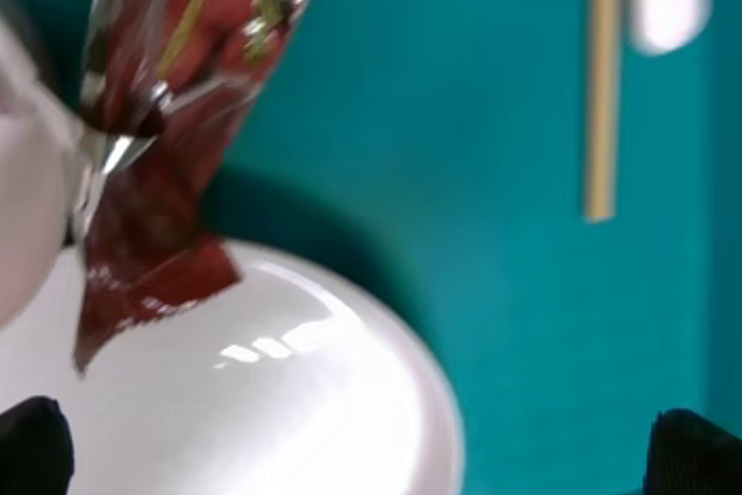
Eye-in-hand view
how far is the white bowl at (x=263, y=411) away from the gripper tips 0.154 metres
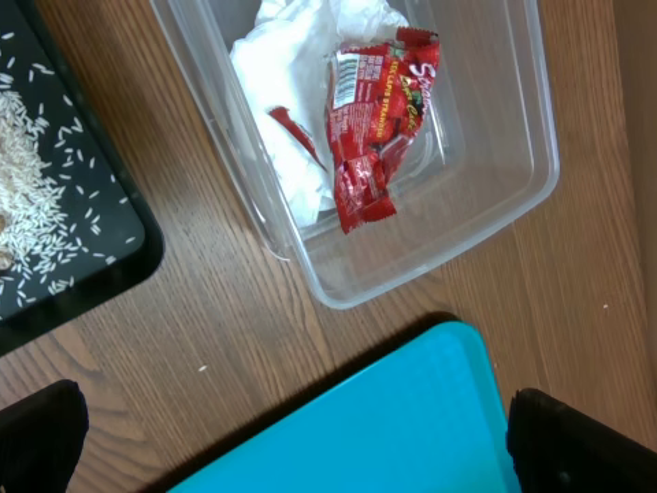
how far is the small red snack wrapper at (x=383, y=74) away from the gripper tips 0.227 metres
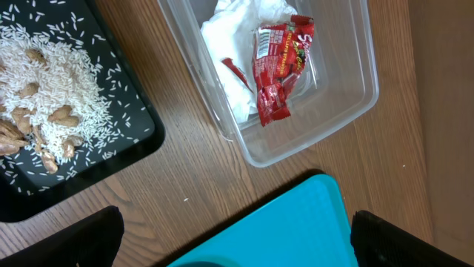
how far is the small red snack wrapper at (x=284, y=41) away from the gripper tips 0.227 metres
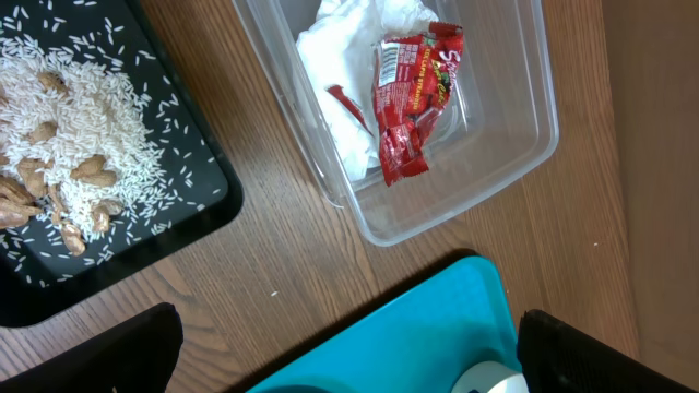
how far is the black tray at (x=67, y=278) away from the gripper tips 0.286 metres
